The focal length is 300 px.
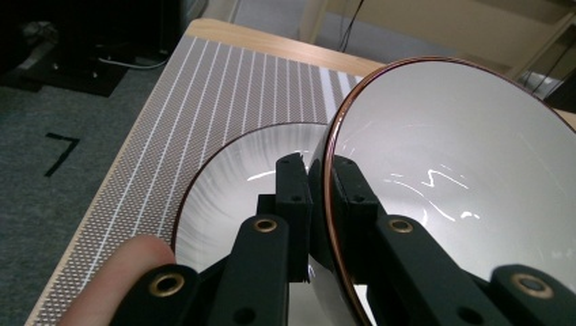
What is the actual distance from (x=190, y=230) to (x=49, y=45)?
4.796ft

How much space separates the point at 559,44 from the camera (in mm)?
1494

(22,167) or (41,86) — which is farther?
(41,86)

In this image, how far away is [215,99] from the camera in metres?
0.256

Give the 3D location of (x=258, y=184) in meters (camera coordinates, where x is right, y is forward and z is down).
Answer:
(-0.019, 0.193, 0.014)

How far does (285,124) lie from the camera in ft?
0.677

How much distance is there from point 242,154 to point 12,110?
3.794ft

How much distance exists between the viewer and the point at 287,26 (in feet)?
6.478

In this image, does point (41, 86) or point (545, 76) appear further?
point (545, 76)

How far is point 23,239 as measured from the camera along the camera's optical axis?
2.339 ft

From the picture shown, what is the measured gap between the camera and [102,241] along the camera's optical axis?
15.6 cm

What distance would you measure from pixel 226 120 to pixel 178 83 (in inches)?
2.32

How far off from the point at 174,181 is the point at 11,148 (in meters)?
0.996

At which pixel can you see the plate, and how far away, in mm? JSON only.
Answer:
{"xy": [231, 177], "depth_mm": 179}

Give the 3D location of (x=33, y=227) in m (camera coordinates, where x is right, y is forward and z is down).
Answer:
(-0.641, 0.736, 0.162)

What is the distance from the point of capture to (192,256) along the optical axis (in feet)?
0.459

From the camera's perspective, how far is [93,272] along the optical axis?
0.474 feet

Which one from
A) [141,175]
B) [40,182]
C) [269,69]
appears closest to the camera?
[141,175]
